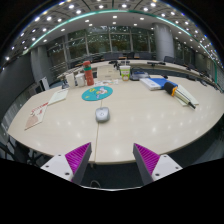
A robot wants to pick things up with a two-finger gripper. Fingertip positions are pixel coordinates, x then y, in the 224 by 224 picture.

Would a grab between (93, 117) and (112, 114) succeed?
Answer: Yes

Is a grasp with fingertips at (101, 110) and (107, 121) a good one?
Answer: Yes

